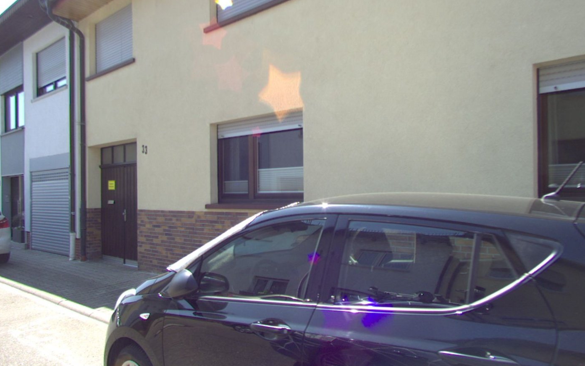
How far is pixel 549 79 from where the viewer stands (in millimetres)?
3934

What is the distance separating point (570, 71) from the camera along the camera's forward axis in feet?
12.7

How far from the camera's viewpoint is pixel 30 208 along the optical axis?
1161 cm

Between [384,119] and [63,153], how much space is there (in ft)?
28.0

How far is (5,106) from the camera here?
526 inches

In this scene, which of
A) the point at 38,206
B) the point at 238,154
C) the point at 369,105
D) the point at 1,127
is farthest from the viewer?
the point at 1,127

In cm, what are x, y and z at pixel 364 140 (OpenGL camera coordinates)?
(83, 49, -491)

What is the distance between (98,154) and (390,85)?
24.6ft

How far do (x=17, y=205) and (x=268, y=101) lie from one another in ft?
35.6

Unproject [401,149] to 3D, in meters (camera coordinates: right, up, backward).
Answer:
(1.21, 0.36, -4.67)

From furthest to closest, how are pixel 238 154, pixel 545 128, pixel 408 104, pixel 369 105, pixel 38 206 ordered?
pixel 38 206 > pixel 238 154 > pixel 369 105 > pixel 408 104 > pixel 545 128

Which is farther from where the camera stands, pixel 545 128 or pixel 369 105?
pixel 369 105

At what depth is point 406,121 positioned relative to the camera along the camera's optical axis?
4622mm

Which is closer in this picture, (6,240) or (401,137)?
(401,137)

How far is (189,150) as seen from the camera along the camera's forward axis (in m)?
6.99

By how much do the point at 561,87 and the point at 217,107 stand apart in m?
4.52

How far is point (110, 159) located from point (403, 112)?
7.80 m

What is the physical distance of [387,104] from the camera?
4758mm

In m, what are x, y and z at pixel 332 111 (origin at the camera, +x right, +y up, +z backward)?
(0.49, 0.86, -5.21)

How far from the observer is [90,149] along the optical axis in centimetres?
956

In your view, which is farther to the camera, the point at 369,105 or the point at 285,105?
the point at 285,105

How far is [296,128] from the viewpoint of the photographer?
580 centimetres

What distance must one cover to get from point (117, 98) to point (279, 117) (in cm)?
443
